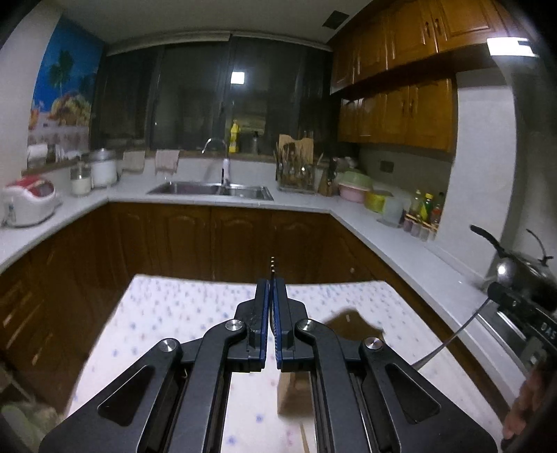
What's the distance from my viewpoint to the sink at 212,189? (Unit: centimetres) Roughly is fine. 150 cm.
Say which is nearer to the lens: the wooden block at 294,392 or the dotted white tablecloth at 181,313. The wooden block.
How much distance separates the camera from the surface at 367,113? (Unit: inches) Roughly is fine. 49 in.
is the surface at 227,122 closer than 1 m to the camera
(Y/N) N.
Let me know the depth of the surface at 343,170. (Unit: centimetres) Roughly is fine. 173 cm.
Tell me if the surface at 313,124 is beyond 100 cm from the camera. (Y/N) Y.
